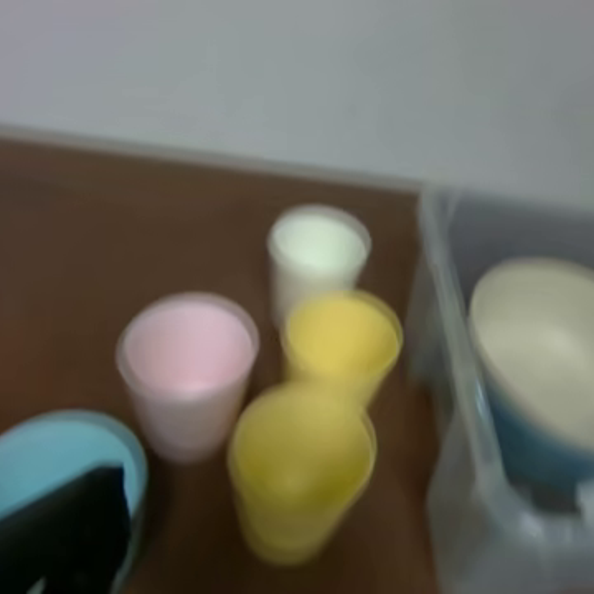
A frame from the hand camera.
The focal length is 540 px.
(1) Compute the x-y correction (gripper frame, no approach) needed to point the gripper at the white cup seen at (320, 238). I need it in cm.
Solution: 4.4 left / 7.9 down
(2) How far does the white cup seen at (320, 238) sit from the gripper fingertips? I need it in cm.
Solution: 36.1
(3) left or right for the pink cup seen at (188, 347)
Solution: left
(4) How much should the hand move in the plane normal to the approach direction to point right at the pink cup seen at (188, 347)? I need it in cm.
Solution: 12.3 left / 11.3 down
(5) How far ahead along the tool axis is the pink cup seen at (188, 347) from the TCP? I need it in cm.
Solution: 23.4
